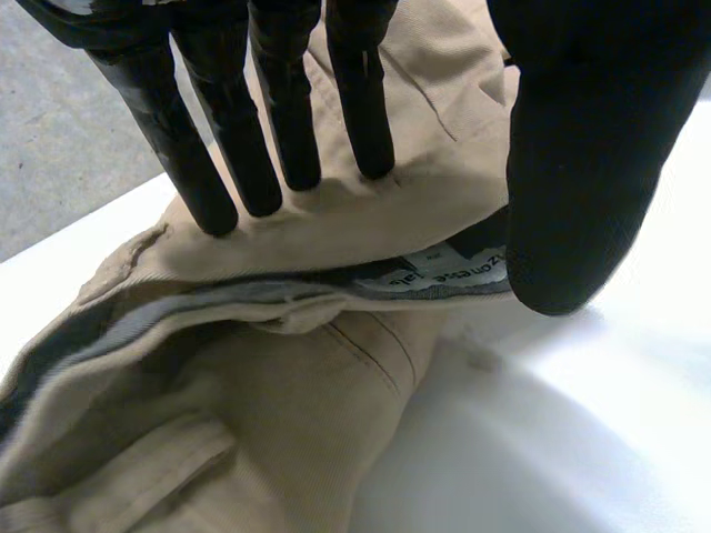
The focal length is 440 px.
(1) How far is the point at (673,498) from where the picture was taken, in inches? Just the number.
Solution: 9.0
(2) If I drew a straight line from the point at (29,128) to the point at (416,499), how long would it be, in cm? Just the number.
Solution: 68.5
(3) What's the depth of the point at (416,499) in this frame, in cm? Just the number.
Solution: 24.1
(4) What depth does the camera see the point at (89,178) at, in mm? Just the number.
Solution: 653
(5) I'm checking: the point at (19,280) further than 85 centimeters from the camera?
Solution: No
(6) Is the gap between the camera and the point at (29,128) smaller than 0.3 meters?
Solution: No
